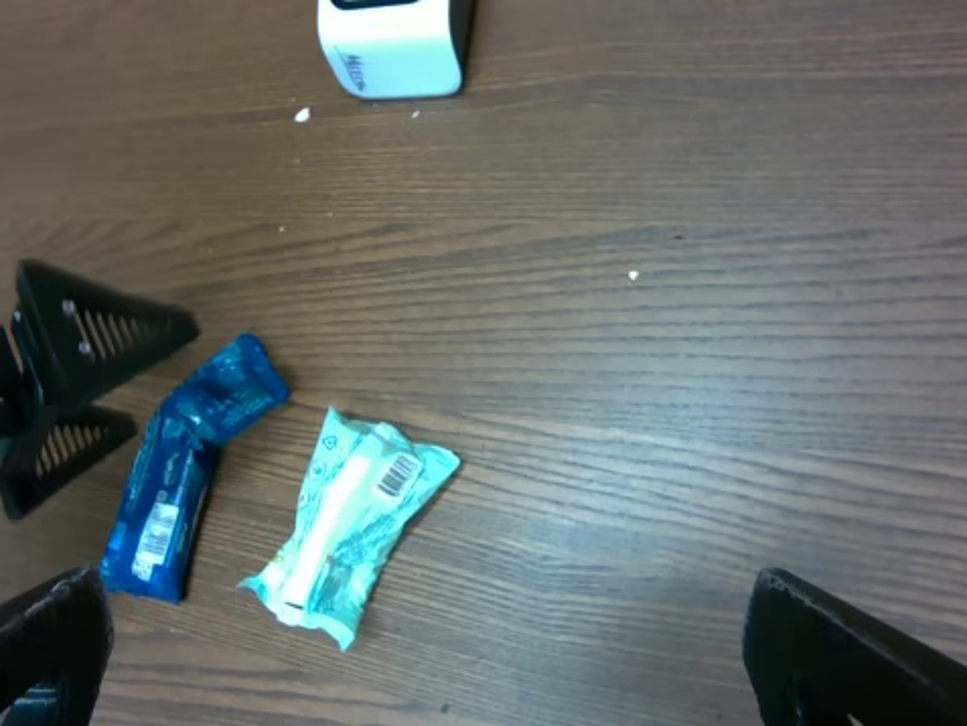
Shift needed to aim at the white barcode scanner, excluding any forward motion? left by 2.0 cm, up by 8.3 cm
tcp to the white barcode scanner along the approach axis, how far 38.1 cm
For the next grasp on the teal packet at pixel column 378, row 475, shift left or shift right? left
How far in front of the tool tip does the teal packet at pixel column 378, row 475 sit along the gripper's axis, ignoring sideways offset? 23.3 cm
